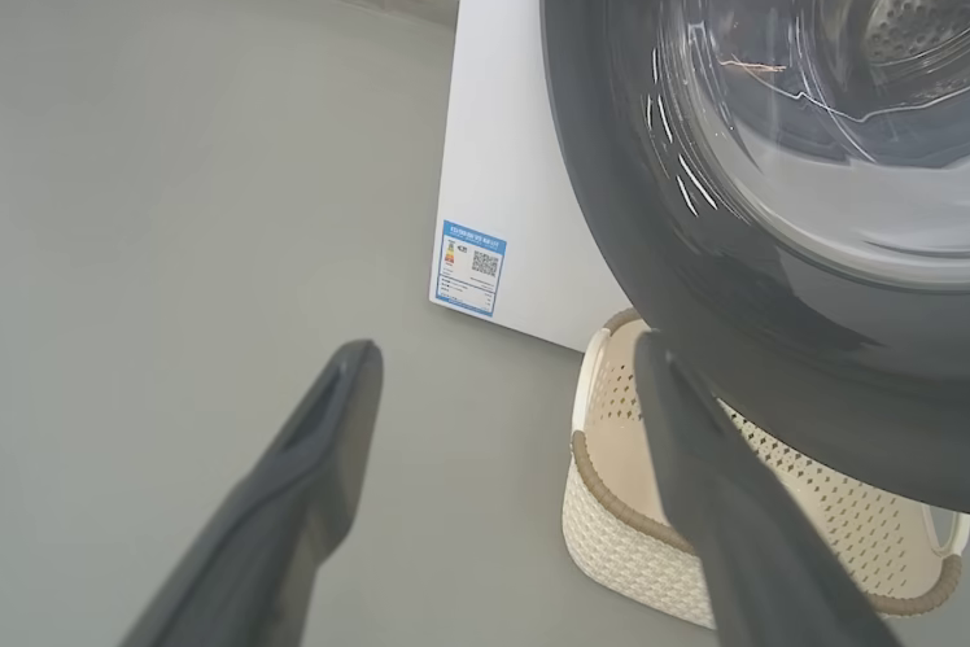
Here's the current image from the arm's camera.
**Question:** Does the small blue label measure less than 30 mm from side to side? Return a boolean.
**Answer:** False

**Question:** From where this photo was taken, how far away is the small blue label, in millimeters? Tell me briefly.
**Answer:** The small blue label sits about 594 mm away.

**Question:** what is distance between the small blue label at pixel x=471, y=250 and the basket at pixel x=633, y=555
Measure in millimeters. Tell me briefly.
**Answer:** 293 mm

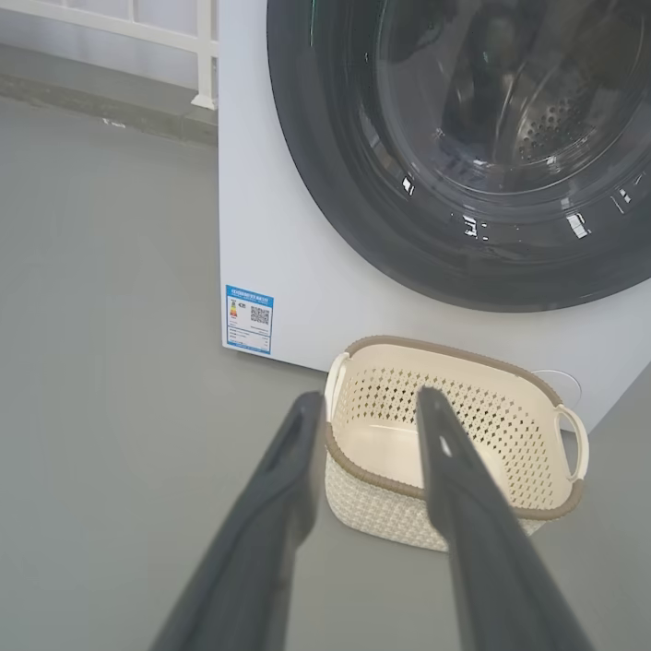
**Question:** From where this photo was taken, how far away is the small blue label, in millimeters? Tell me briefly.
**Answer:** The small blue label sits about 577 mm away.

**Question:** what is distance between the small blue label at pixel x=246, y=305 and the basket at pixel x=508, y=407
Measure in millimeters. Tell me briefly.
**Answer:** 361 mm

